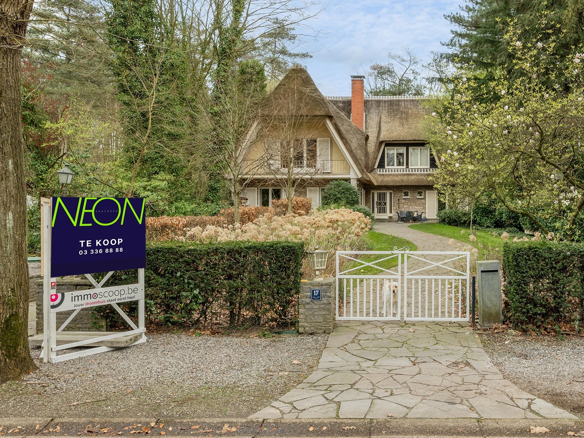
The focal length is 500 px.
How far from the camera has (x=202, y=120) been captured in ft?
58.8

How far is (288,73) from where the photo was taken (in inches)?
908

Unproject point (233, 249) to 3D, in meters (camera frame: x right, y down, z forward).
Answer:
(-0.82, 0.45, 7.53)

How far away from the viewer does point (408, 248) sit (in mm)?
17048

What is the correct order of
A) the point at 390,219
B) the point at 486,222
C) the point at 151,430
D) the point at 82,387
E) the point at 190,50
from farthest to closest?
the point at 390,219, the point at 486,222, the point at 190,50, the point at 82,387, the point at 151,430

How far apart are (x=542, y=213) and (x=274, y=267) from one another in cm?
1003

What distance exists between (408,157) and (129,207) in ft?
92.4

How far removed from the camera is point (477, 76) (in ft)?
76.3

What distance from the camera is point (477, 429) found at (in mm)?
4181

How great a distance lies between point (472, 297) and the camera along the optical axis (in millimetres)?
7753

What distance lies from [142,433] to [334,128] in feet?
75.7

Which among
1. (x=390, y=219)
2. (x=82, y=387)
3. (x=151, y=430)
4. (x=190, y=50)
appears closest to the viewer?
(x=151, y=430)

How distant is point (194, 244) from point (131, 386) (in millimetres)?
2517

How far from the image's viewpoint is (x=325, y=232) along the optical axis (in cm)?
1159

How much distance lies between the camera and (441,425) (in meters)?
4.28

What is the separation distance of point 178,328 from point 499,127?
8101 mm

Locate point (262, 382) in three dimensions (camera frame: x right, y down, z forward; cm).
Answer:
(-30, 180, 561)

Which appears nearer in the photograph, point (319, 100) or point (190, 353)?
point (190, 353)

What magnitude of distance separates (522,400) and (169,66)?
705 inches

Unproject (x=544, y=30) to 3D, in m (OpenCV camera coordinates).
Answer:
(9.04, -6.77, 16.86)

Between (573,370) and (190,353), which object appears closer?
(573,370)

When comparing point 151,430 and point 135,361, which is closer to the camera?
point 151,430

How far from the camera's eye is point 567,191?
12609 mm
